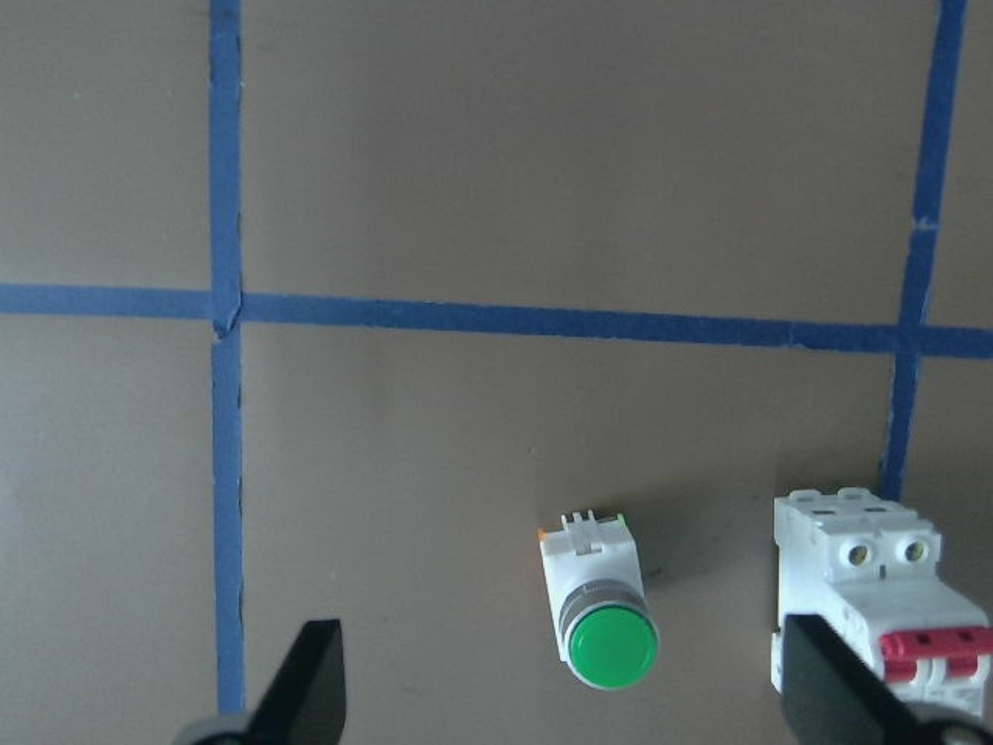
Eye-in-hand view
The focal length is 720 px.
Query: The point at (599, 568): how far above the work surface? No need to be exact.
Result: 4 cm
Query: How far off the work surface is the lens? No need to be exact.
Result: 24 cm
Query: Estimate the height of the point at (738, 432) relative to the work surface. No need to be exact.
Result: 0 cm
